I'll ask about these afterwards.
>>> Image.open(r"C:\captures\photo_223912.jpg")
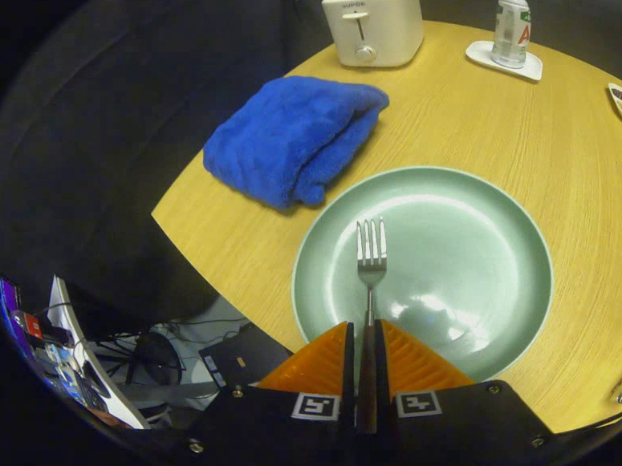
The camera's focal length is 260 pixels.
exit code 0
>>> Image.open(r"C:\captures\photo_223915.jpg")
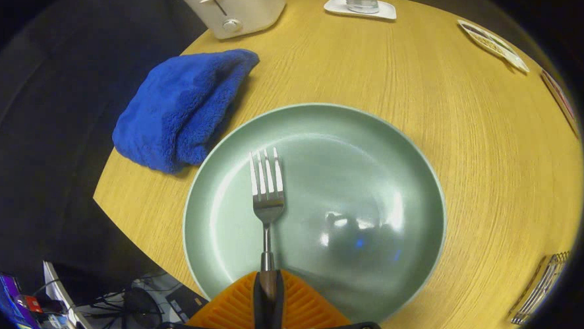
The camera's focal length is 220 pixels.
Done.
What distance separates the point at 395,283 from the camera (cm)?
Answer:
11.6 cm
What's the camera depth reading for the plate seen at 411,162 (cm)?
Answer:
14.2 cm
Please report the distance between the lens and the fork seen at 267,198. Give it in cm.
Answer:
16.8 cm
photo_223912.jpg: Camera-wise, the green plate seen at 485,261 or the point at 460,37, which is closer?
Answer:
The green plate seen at 485,261
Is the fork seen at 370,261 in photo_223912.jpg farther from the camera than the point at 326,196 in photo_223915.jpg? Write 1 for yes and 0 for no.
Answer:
1
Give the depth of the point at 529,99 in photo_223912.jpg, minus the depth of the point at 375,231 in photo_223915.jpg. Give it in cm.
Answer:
8.2 cm
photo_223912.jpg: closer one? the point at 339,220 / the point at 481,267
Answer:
The point at 481,267
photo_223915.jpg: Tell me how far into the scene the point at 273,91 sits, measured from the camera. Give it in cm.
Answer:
24.3 cm
